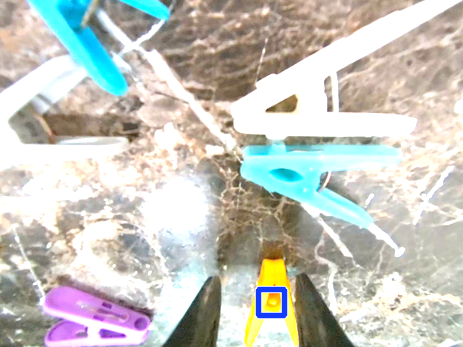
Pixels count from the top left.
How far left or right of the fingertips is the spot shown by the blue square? Best guess: 6 millimetres right.
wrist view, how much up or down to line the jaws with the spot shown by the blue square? You need 6 millimetres down.
